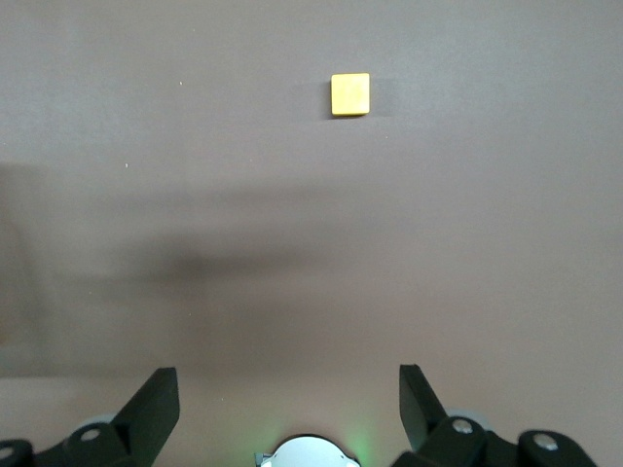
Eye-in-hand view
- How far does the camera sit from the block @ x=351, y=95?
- 49.5cm
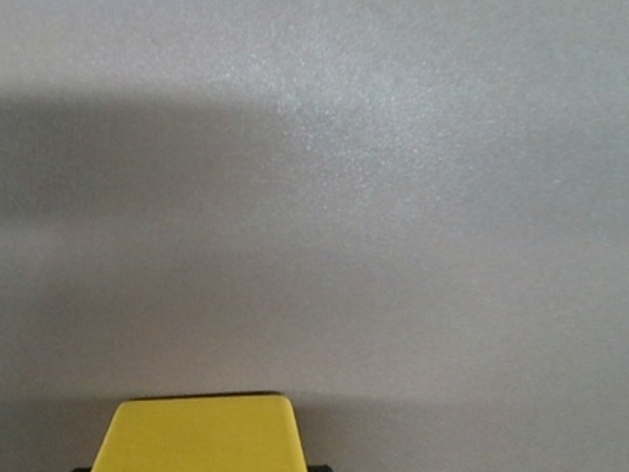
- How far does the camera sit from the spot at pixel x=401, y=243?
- 17.7cm
